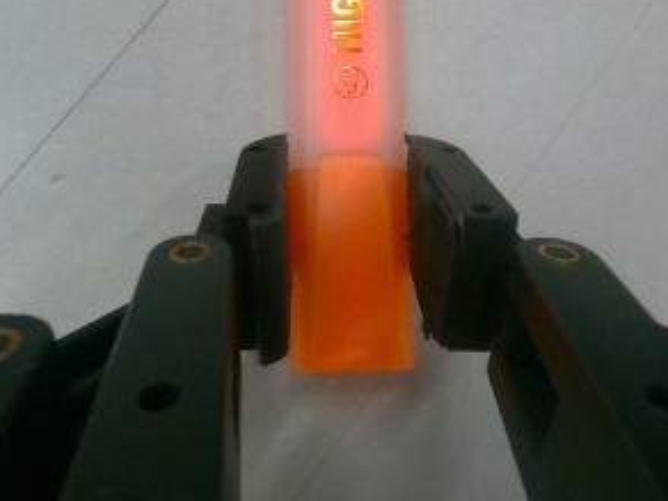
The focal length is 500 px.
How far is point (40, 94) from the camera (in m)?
0.112
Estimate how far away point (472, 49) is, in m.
0.114
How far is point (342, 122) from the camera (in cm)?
8.9
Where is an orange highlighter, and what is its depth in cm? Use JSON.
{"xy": [351, 305], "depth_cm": 8.4}
